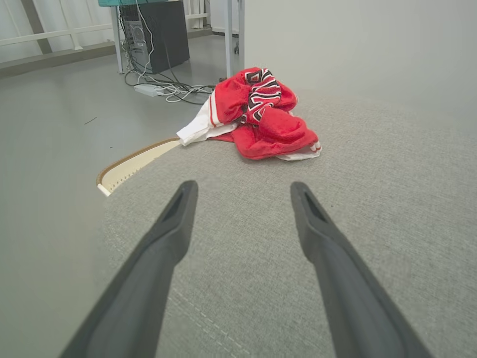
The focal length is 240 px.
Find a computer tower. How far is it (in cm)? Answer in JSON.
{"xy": [164, 15], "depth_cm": 153.4}
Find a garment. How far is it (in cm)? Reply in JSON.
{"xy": [244, 117], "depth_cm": 32.3}
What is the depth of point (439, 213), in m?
0.212
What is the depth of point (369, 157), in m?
0.282
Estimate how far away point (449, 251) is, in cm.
18.5
